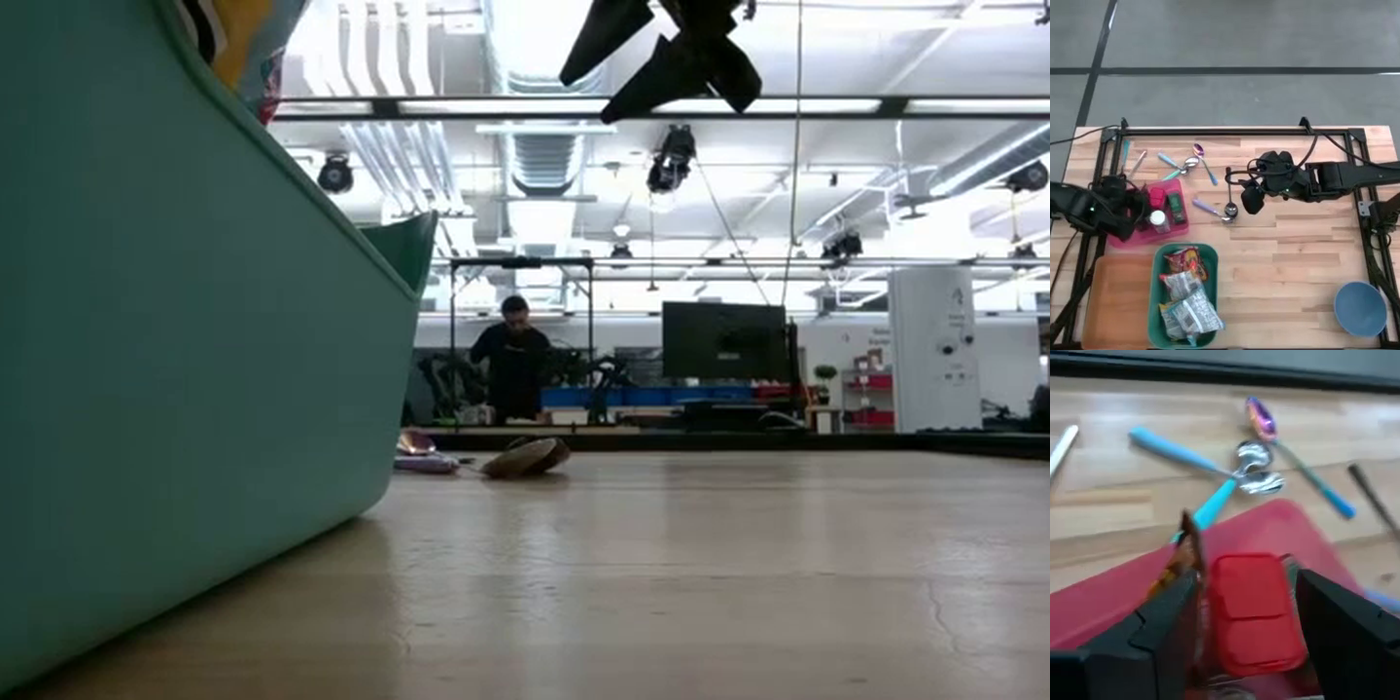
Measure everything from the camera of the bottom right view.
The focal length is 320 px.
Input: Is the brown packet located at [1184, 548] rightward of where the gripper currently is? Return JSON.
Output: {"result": false}
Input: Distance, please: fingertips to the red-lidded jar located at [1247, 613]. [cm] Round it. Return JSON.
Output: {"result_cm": 6}
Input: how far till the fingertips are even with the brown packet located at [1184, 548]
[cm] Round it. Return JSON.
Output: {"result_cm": 4}
